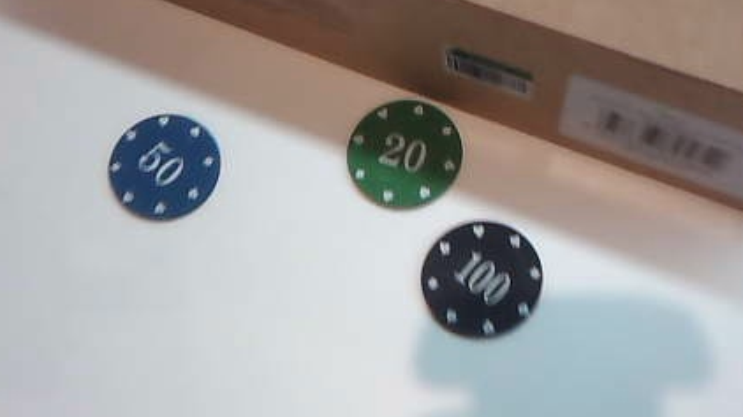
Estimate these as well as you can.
**The box seen at [682, 11] would fall on which page of a book spread, left or right, if the image is printed as-is?
a: left b: right**
b: right

**If this photo were rotated 90 degrees clockwise, would the green chip seen at [405, 146] be above or below the blue chip seen at [166, 160]?
a: above b: below**
b: below

**Where would the box seen at [682, 11] land, top or bottom, once the image is given a quarter-turn clockwise?
a: bottom b: top**
a: bottom

**Facing the same way as the lens, would the blue chip seen at [166, 160] be off to your left or right?
a: right b: left**
b: left

